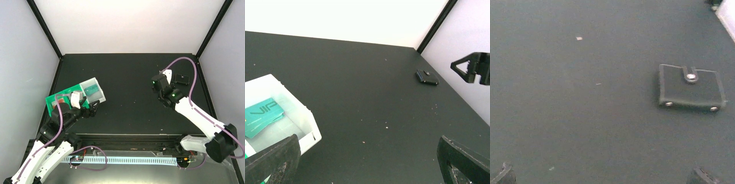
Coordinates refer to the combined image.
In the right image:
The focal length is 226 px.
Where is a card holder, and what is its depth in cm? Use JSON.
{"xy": [691, 87], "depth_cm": 38.4}
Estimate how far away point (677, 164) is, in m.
0.325
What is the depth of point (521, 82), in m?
0.379
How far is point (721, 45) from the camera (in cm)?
47.1
